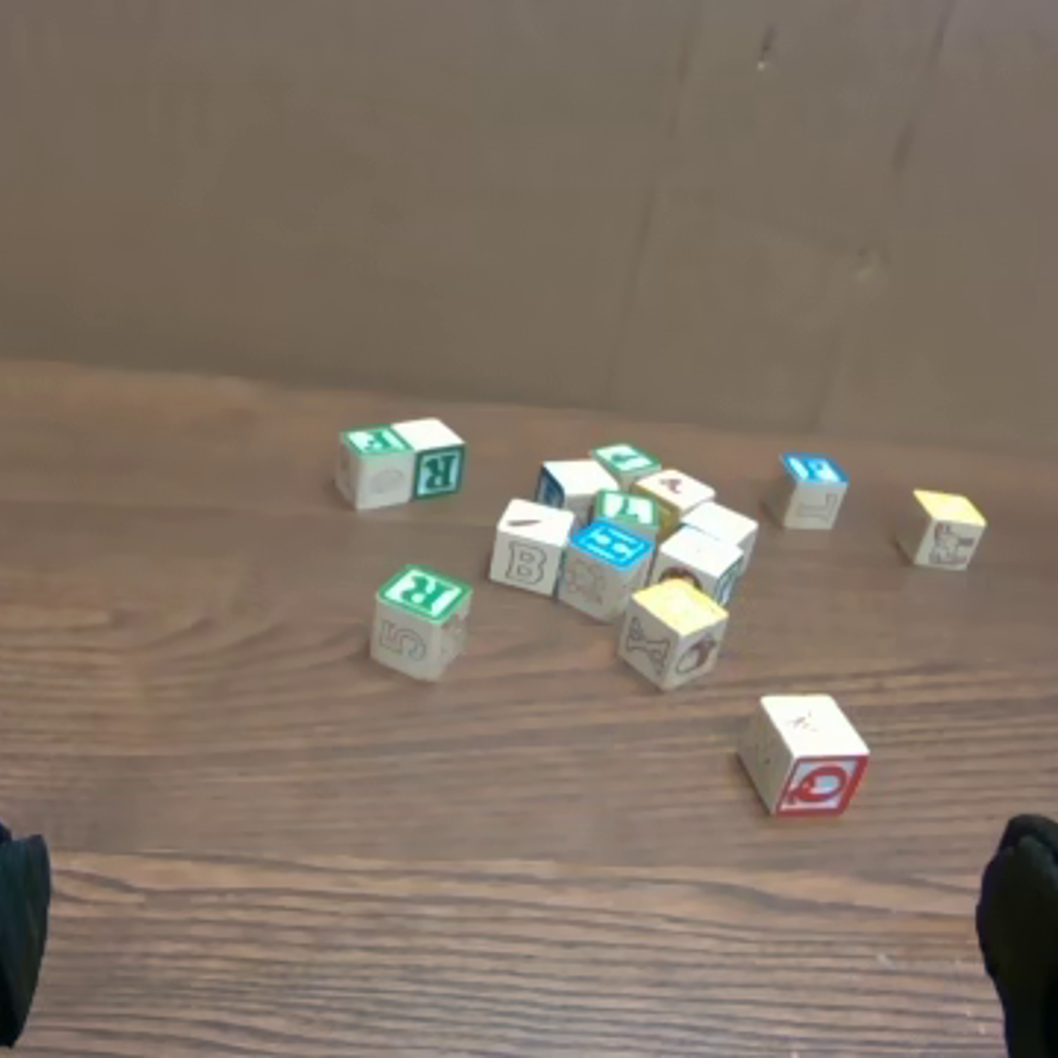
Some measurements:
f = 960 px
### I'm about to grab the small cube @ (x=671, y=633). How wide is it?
roughly 4.4 centimeters

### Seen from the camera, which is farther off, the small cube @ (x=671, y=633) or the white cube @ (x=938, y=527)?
the white cube

